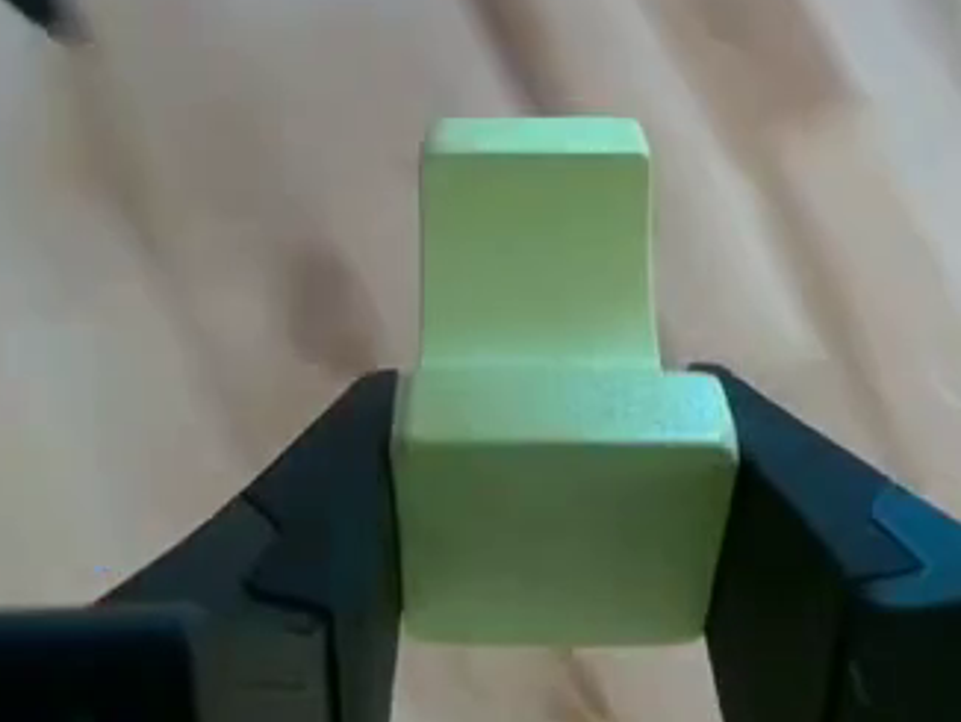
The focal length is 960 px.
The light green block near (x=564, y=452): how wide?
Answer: about 2.8 cm
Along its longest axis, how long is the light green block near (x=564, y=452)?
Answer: about 5.4 cm
